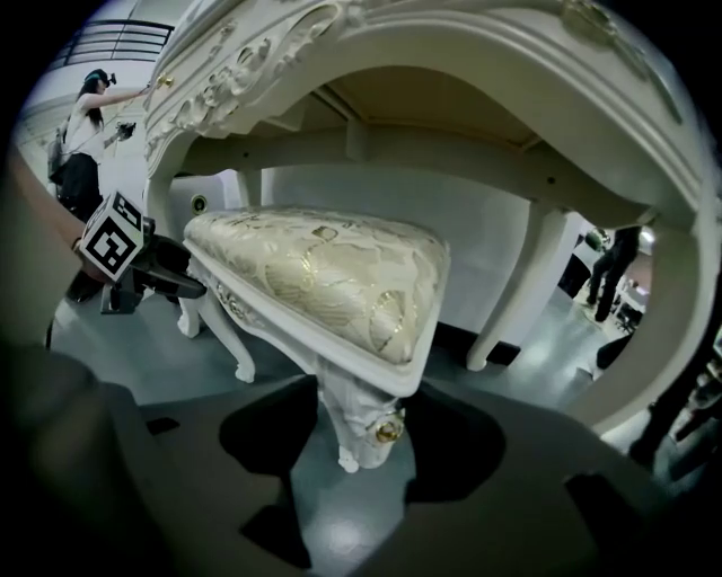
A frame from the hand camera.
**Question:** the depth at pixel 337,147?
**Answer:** about 355 millimetres

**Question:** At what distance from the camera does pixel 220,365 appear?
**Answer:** about 407 millimetres

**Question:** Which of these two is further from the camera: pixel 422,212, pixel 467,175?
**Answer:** pixel 422,212

